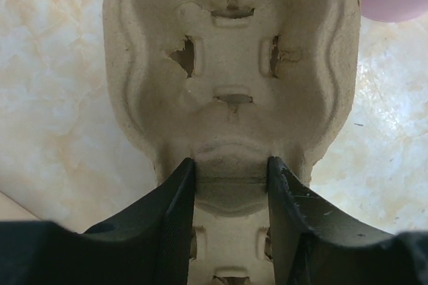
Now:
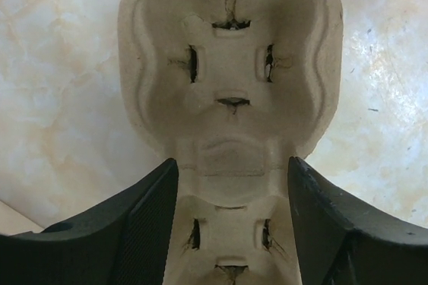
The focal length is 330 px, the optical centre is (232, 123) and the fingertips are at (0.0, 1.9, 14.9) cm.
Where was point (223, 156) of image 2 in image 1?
[222, 160]
